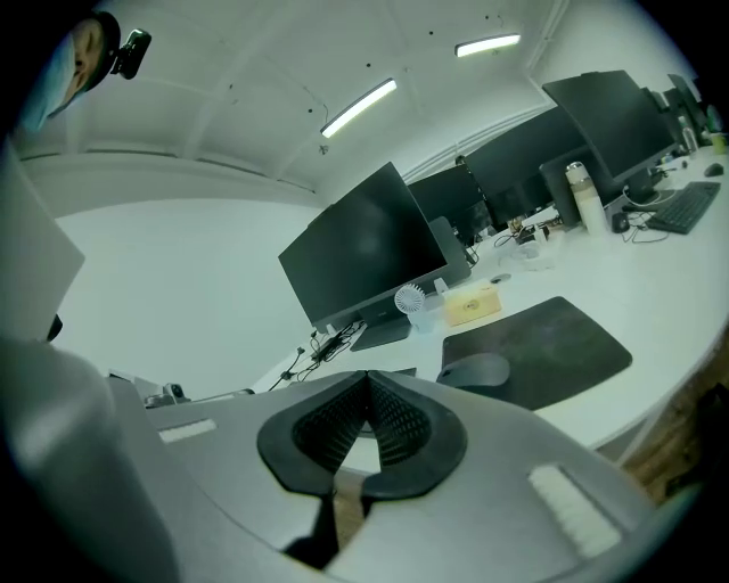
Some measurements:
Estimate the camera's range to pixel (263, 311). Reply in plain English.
The depth at pixel (263, 311) is 62.3 inches.
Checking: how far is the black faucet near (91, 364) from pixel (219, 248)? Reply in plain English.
No black faucet in view, so I can't say.
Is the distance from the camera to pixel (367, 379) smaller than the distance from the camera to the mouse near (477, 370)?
yes
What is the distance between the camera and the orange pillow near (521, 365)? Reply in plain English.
I don't see any orange pillow in this image.
